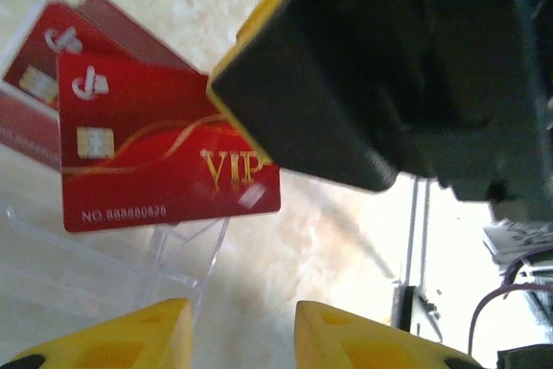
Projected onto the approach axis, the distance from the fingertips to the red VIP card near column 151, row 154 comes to 4.7cm.
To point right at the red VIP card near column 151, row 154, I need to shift 3.0cm to the left and 2.5cm up.
